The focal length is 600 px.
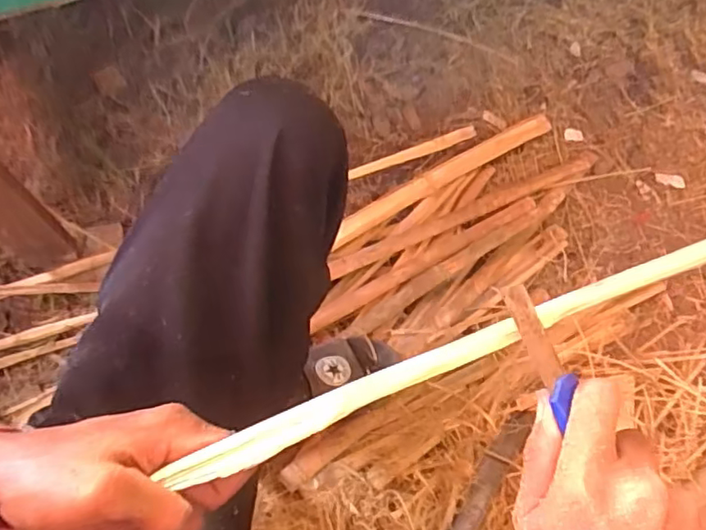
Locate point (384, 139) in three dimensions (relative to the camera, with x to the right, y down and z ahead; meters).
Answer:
(0.053, -0.197, 0.972)

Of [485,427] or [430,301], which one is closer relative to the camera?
[485,427]

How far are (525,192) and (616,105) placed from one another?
255mm

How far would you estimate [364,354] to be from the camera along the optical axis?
73.8 centimetres

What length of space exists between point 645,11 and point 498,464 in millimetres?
864

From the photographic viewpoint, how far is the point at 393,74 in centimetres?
104.4

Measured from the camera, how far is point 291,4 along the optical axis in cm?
101.5

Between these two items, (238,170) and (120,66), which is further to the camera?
(120,66)

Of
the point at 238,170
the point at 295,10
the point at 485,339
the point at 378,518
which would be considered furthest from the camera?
the point at 295,10

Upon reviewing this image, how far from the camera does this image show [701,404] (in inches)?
28.73

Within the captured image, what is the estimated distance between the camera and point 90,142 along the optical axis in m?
0.937

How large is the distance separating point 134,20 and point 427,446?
0.749 m

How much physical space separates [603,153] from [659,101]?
0.498 ft

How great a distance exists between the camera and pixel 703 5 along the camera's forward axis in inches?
42.45

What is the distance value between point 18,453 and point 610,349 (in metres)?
0.735

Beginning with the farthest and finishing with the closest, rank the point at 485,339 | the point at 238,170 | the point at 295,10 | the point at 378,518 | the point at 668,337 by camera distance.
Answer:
the point at 295,10 → the point at 668,337 → the point at 378,518 → the point at 238,170 → the point at 485,339

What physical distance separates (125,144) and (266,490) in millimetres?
562

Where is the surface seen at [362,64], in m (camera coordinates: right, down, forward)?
(0.019, -0.333, 1.034)

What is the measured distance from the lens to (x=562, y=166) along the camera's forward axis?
3.135 feet

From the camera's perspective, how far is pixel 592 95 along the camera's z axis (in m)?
1.025

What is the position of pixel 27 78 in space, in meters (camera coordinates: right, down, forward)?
(-0.501, -0.285, 1.001)

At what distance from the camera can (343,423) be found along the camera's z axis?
73.0 cm

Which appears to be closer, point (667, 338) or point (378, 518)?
point (378, 518)
